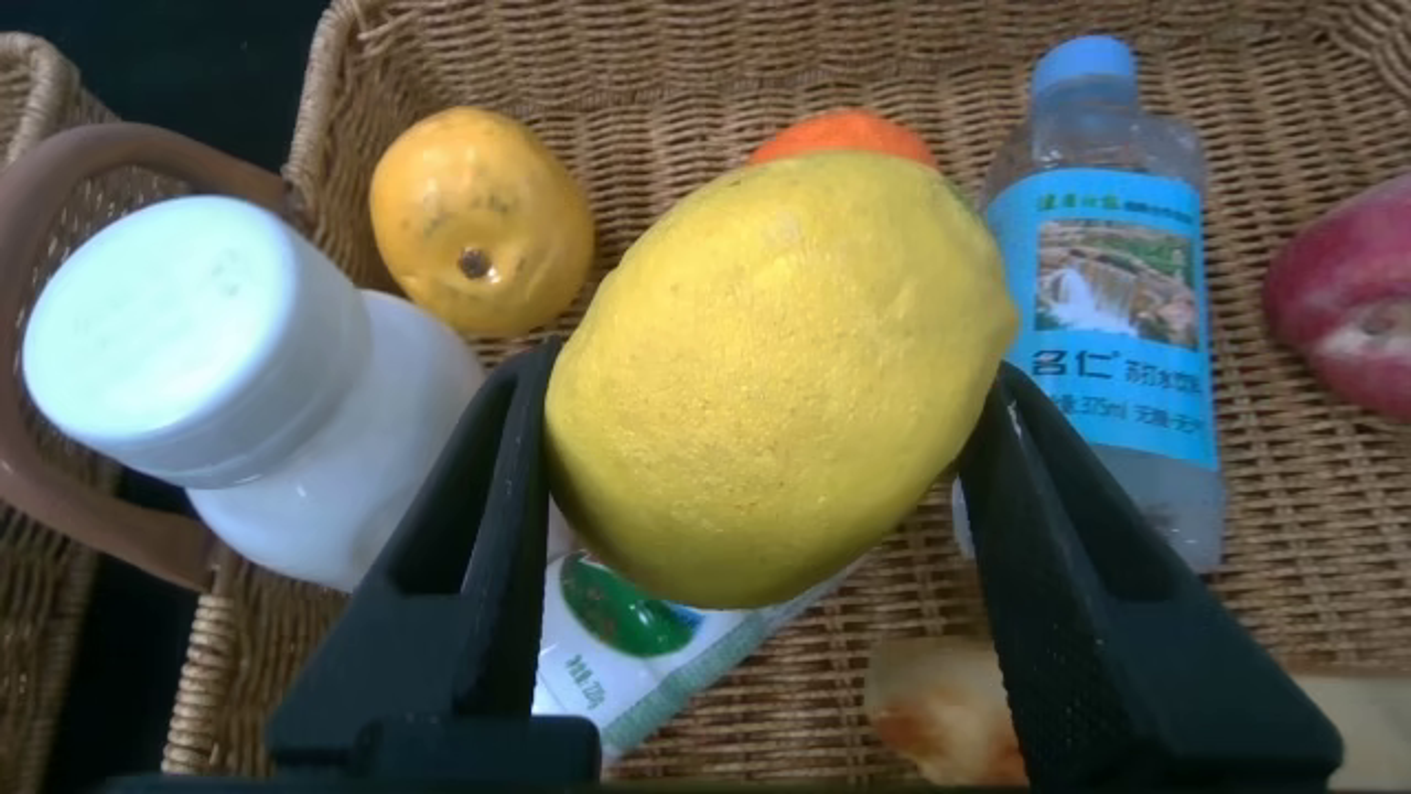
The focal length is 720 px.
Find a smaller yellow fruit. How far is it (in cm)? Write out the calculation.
Position in the image: (479, 217)
Opposite edges: (395, 140), (565, 310)
Span in the image = √((565 - 395)² + (310 - 140)²) = 240 px
Physical span ≈ 7.2 cm
Depth = focal length × physical span / span in the image = 720 × 7.2 / 240 = 21.6 cm
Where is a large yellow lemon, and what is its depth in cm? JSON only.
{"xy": [770, 378], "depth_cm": 9.7}
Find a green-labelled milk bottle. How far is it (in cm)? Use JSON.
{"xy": [640, 640], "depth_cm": 17.2}
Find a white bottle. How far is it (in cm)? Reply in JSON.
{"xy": [243, 378], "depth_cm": 9.2}
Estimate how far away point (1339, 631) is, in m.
0.205
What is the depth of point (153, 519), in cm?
16.2
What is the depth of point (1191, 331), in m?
0.183
